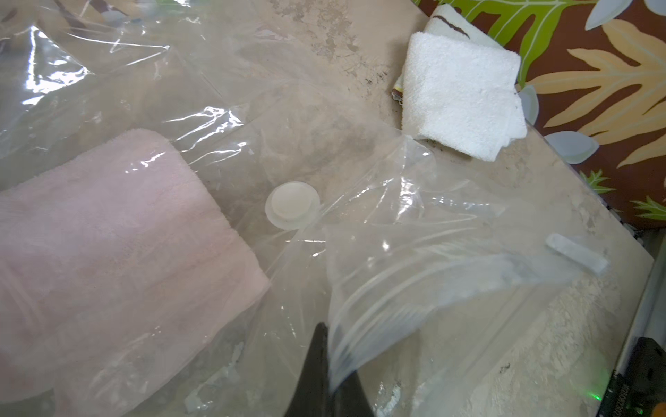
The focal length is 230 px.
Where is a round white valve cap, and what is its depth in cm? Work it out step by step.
Position in the image: (292, 203)
Endpoints: (267, 215), (318, 195)
Apparent size = √((318 - 267)² + (215 - 195)²) = 55 px
True size ≈ 6.2 cm
Distance from the camera = focal length × true size / apparent size = 230 × 6.2 / 55 = 25.9 cm
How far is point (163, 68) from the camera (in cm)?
29.1
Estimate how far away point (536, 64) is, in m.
0.413
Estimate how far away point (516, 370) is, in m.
0.266
